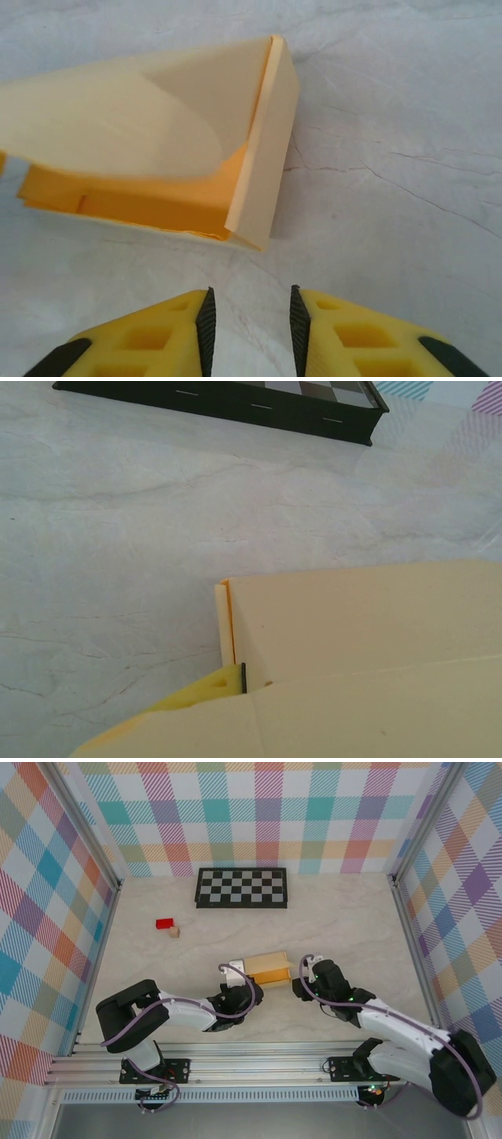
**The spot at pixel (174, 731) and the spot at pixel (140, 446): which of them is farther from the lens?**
spot at pixel (140, 446)

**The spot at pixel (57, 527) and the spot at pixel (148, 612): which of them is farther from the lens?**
spot at pixel (57, 527)

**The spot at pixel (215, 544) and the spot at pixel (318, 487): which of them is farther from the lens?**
spot at pixel (318, 487)

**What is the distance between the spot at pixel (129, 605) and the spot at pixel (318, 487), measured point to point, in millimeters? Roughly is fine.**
202

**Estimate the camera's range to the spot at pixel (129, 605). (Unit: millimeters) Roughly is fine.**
180

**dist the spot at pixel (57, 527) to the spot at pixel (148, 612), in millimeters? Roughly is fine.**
93

